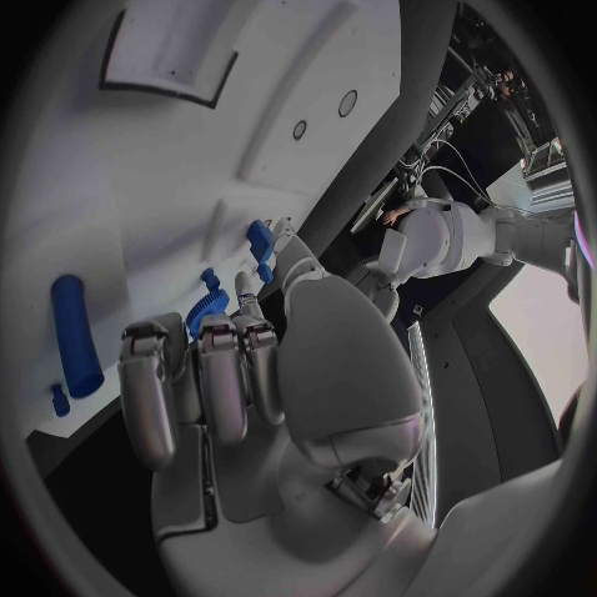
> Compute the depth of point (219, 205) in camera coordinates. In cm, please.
10.0
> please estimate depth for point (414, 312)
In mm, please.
2645
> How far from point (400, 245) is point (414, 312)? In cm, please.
316.4
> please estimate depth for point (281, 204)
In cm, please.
15.4
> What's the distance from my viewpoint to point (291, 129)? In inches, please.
3.4
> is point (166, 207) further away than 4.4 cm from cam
yes
